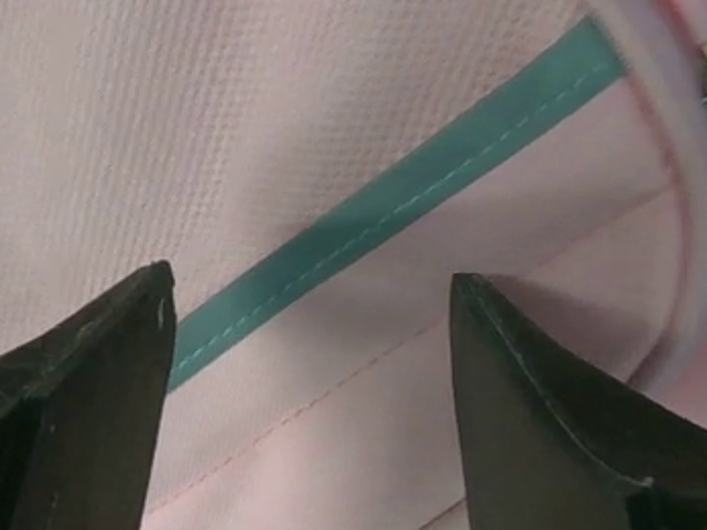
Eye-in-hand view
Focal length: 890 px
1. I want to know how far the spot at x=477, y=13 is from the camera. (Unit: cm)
Its depth is about 13.5 centimeters.
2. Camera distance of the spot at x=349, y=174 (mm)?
About 150 millimeters from the camera.
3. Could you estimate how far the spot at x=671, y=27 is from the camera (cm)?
It's about 13.0 centimeters away.
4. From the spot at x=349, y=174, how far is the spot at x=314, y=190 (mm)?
My estimate is 7 millimeters.
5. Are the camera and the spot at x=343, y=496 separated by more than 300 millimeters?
no
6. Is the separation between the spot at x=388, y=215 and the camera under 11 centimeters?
no
